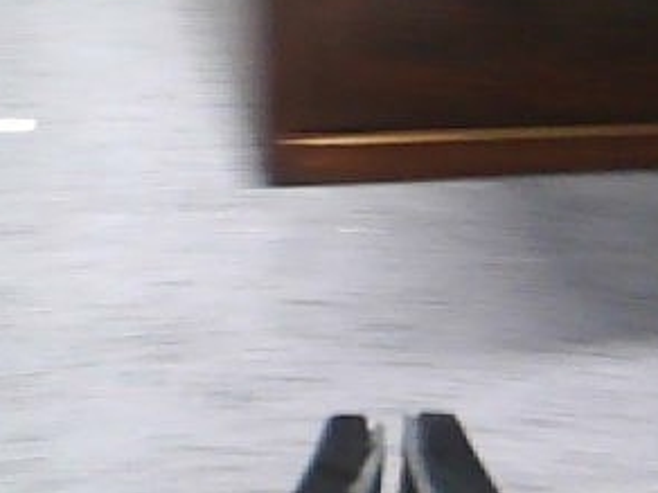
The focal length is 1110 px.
Prompt: I'd like the distance from the camera to pixel (253, 149).
1. 61.2 centimeters 2. 28.9 centimeters 3. 13.6 centimeters 4. 129.8 centimeters
Response: 2

Prompt: i need the depth for pixel (77, 464)
1. 11.1 centimeters 2. 20.9 centimeters
Response: 2

Prompt: Range to pixel (102, 487)?
1. 132.9 centimeters 2. 71.3 centimeters 3. 20.5 centimeters 4. 38.2 centimeters
Response: 3

Prompt: Of the two, pixel (116, 482) and pixel (541, 282), which is closest to the camera?
1. pixel (541, 282) 2. pixel (116, 482)
Response: 2

Prompt: Does pixel (503, 401) fall at a range of less than 44 centimeters from the camera?
1. No 2. Yes
Response: 2

